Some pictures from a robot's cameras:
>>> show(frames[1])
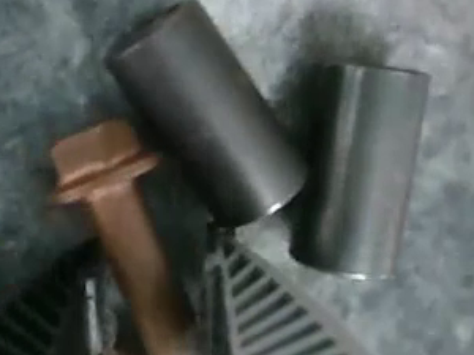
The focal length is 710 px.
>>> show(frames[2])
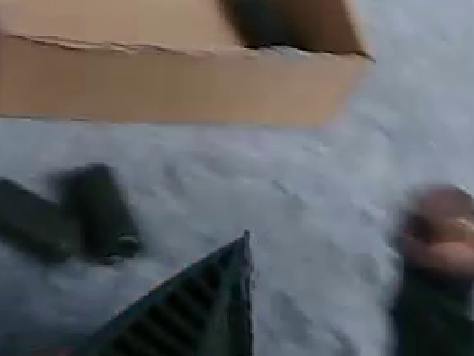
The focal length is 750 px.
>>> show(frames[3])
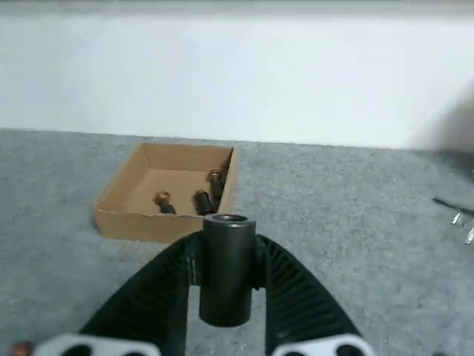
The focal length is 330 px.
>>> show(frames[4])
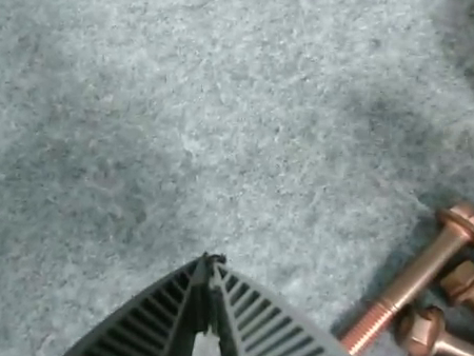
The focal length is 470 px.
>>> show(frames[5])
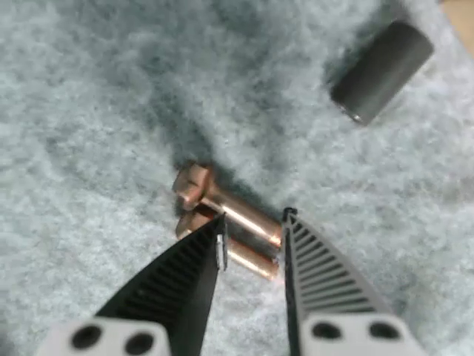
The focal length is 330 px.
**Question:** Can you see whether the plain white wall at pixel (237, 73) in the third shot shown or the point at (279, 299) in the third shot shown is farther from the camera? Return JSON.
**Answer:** {"estimate": "plain white wall at pixel (237, 73) in the third shot shown"}

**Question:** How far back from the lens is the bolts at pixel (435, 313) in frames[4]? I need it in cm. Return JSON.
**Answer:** {"estimate_cm": 16.7}

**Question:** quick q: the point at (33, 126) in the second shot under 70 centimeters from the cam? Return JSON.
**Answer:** {"estimate": true}

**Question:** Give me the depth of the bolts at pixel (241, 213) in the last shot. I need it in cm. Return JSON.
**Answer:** {"estimate_cm": 14.3}

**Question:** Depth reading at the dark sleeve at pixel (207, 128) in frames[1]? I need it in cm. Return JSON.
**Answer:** {"estimate_cm": 11.3}

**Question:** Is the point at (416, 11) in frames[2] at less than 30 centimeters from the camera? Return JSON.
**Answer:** {"estimate": false}

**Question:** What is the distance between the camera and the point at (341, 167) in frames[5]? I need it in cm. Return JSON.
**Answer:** {"estimate_cm": 15.0}

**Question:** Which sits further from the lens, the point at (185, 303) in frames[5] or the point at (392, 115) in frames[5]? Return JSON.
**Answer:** {"estimate": "point at (392, 115) in frames[5]"}

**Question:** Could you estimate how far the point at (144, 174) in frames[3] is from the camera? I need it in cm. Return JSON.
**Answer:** {"estimate_cm": 49.0}

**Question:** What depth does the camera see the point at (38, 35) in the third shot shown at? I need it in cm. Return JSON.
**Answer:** {"estimate_cm": 53.5}

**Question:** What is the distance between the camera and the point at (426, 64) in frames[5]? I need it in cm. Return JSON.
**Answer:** {"estimate_cm": 14.0}

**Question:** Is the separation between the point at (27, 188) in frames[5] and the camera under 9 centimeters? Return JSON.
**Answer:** {"estimate": false}

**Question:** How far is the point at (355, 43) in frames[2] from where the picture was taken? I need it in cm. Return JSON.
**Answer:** {"estimate_cm": 31.7}

